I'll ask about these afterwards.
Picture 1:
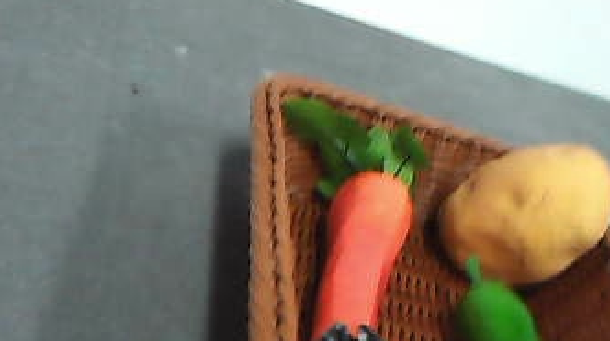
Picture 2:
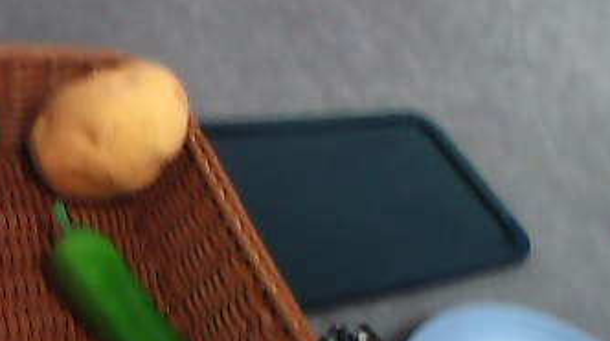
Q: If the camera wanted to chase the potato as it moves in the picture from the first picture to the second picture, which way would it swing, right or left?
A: left
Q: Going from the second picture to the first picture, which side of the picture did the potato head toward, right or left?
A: right
